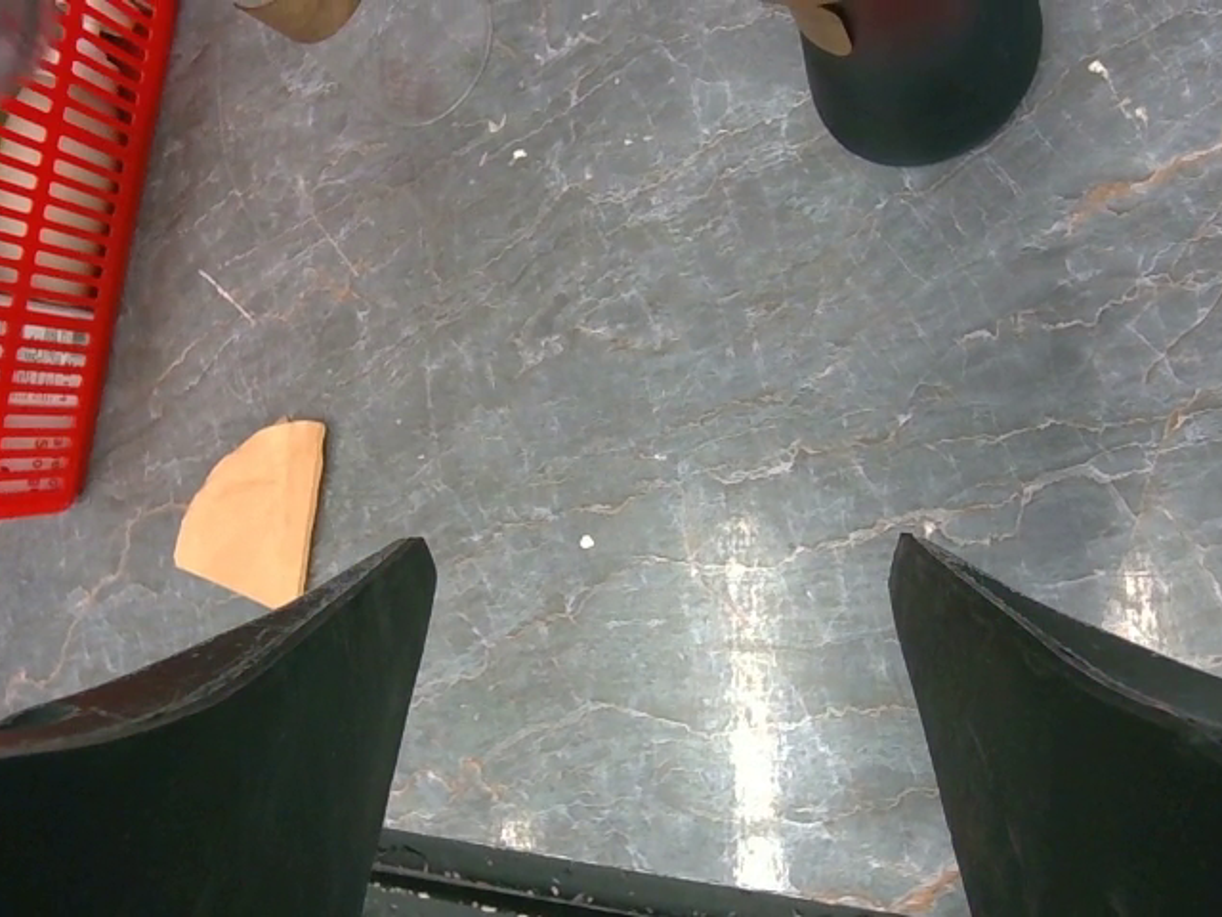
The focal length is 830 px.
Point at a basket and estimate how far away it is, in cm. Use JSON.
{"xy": [2, 201], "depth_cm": 48.6}
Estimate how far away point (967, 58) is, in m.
0.28
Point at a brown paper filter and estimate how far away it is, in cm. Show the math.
Position in the image: (249, 516)
Edges: (237, 592), (259, 433)
Span in the image = sqrt((259 - 237)^2 + (592 - 433)^2) = 161 px
True span: about 9.7 cm
Distance = focal length * true span / span in the image = 830 * 9.7 / 161 = 50.0 cm
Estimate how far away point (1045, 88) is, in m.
0.32
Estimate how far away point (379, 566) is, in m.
0.13
